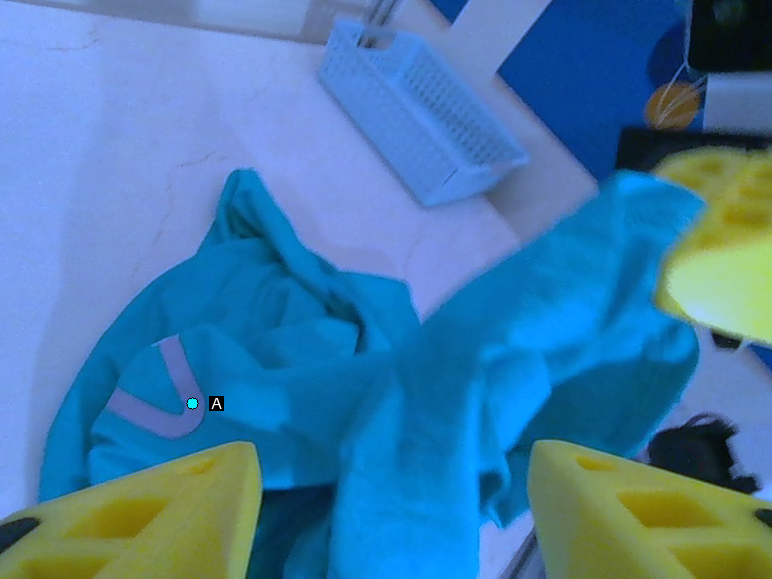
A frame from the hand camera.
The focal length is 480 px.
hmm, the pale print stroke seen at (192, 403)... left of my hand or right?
Left.
